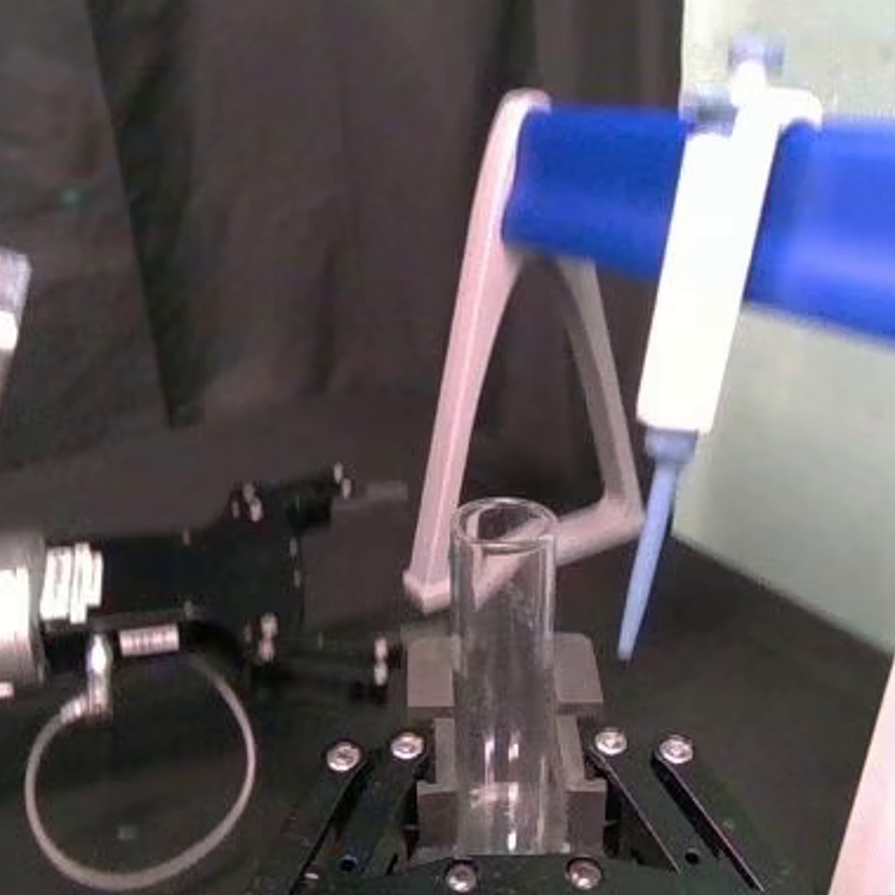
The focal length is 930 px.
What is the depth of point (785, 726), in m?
0.43
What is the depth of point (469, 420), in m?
0.51
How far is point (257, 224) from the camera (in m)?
0.77
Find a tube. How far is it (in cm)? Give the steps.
Position in the image: (512, 804)
Endpoints: (454, 677), (551, 674)
Apparent size = sqrt((551 - 454)^2 + (677 - 674)^2) = 97 px
True size: about 1.5 cm
Depth = focal length * true size / apparent size = 930 * 1.5 / 97 = 14.4 cm
